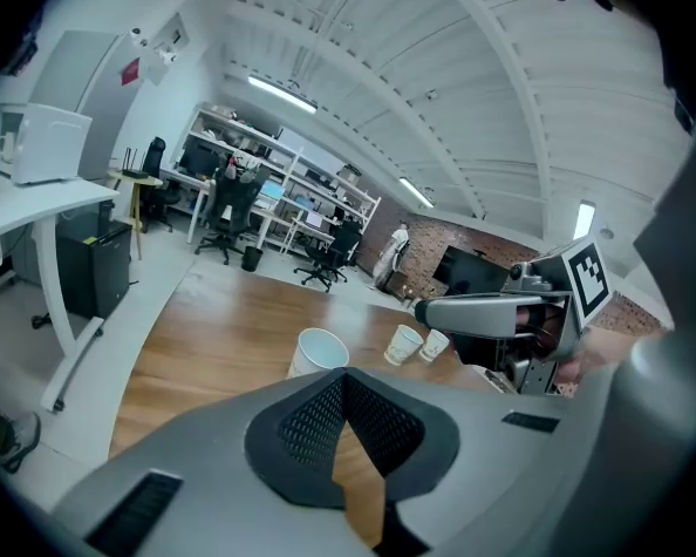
- Which is the closer of the two, pixel [343, 144] or pixel [410, 239]?
A) pixel [410, 239]
B) pixel [343, 144]
- B
- How far do you reckon pixel [343, 144] is from pixel [357, 196]?
A) 1.15 m
B) 4.73 m
C) 2.34 m
D) 9.56 m
- A
- Give me the direct distance from pixel [368, 251] to pixel [297, 138].
A) 4.19 m
B) 5.90 m
- A
- Can you measure pixel [464, 260] to pixel [280, 149]?
A) 3.80 m
B) 7.95 m
- A
- Pixel [464, 260] is how far from the camera?
A) 2.78 m
B) 1.81 m
- A
- What's the camera depth reading for pixel [357, 196]?
A) 3.72 m
B) 5.64 m
- A
